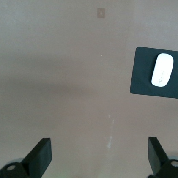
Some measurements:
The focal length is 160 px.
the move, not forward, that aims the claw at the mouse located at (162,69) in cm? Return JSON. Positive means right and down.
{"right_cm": 18.1, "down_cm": -5.7}

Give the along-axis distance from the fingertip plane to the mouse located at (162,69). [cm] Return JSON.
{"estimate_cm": 38.5}

